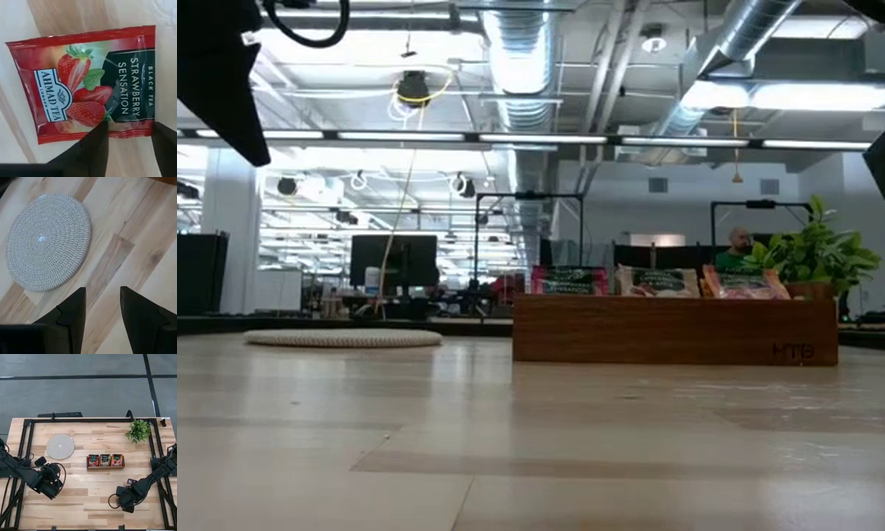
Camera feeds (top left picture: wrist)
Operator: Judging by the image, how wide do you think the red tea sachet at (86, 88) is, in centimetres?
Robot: About 6.1 cm
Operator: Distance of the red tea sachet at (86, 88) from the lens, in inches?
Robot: About 3.2 in
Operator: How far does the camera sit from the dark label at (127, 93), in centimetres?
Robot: About 8.2 cm
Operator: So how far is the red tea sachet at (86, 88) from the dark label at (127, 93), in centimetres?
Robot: About 1.9 cm
